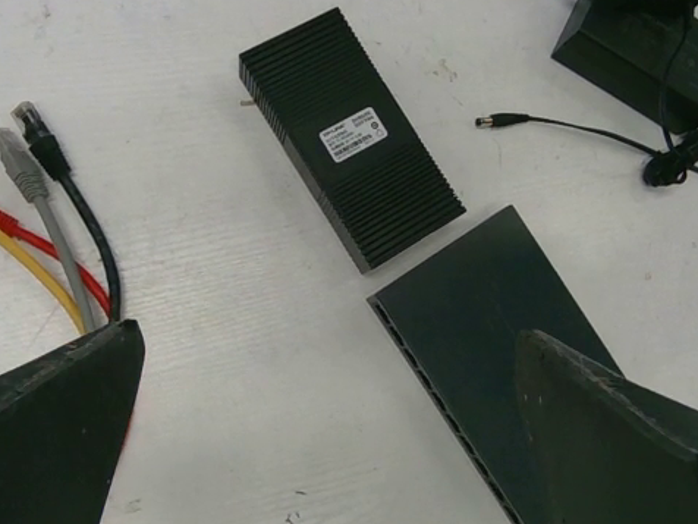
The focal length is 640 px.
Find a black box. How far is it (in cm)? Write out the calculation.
Position in the image: (387, 200)
Edges: (283, 34), (414, 243)
Size in pixels = √((414 − 283)² + (243 − 34)²) = 247 px
True size ≈ 13.9 cm
Depth = focal length × true size / size in pixels = 640 × 13.9 / 247 = 36.0 cm
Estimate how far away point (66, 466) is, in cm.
11.3
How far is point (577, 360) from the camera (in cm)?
11.6
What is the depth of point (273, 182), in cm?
37.0
